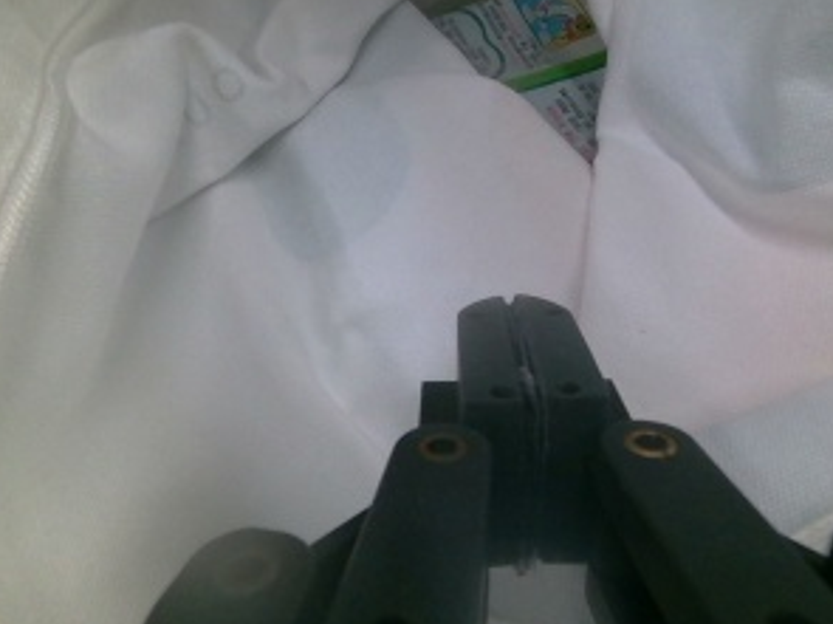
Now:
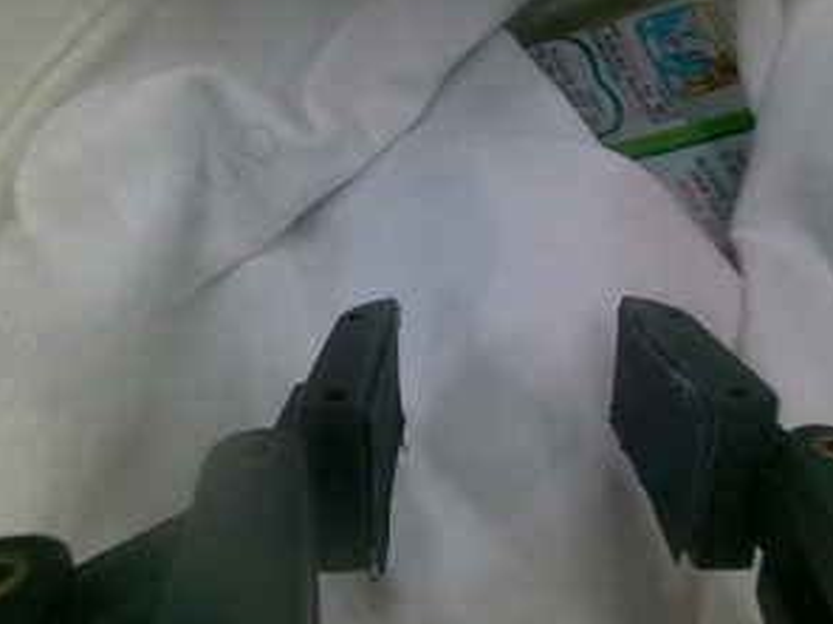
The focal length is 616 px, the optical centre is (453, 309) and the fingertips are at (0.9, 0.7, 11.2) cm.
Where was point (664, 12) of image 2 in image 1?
out of view
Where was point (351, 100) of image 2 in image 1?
[293, 61]
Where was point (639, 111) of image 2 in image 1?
[517, 60]
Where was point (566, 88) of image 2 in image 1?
[462, 47]
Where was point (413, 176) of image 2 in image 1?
[345, 114]
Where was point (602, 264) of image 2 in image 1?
[492, 177]
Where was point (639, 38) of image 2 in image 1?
[516, 6]
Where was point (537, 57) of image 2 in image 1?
[439, 25]
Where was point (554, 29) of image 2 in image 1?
[451, 5]
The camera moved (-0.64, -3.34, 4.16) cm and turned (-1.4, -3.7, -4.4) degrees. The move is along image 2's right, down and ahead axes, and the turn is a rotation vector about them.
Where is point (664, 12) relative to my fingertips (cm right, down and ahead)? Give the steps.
In image 1: out of view, so can't triangulate
Depth: about 16.4 cm
Right of the camera = (x - centre x) * depth / focal length = (664 - 453) * 16.4 / 616 = 5.6 cm
Down from the camera = (y - centre y) * depth / focal length = (12 - 309) * 16.4 / 616 = -7.9 cm
Offset = (right, down, depth) - fingertips = (5.6, -7.9, 16.4) - (0.9, 0.7, 11.2) = (4.7, -8.6, 5.2) cm
Between the fingers? no
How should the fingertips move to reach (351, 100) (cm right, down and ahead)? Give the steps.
In image 1: (293, 61)
Lens distortion: small
Corrected for the turn = (293, 61) rotated by (1.4, 3.7, 4.4) degrees = (353, 37)
Disparity in y = 37 - 100 = -63 px
Pixels from centre = 37 - 309 = -272 px
Depth = (focal length * move down - pixels from centre * move ahead) / disparity = (616 * (-3.34) - (-272) * 4.16) / (-63) = (-2057.44 - (-1131.52)) / (-63) = -925.92 / (-63) = 14.7 cm
Right of the camera = (x - centre x) * depth / focal length = (351 - 453) * 14.7 / 616 = -2.4 cm
Down from the camera = (y - centre y) * depth / focal length = (100 - 309) * 14.7 / 616 = -5.0 cm
Offset = (right, down, depth) - fingertips = (-2.4, -5.0, 14.7) - (0.9, 0.7, 11.2) = (-3.3, -5.7, 3.5) cm
Between the fingers? no
